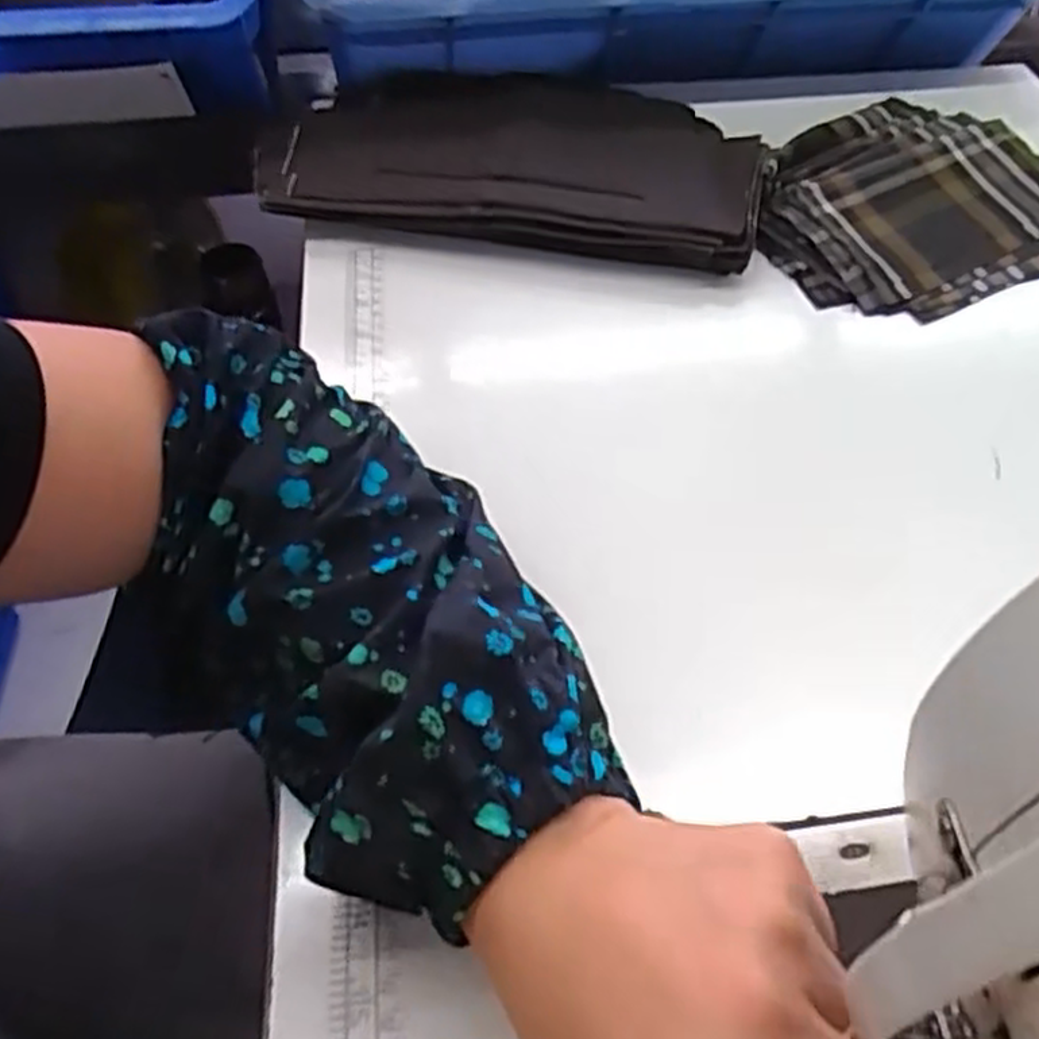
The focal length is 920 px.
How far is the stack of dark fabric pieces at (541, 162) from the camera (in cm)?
57.9
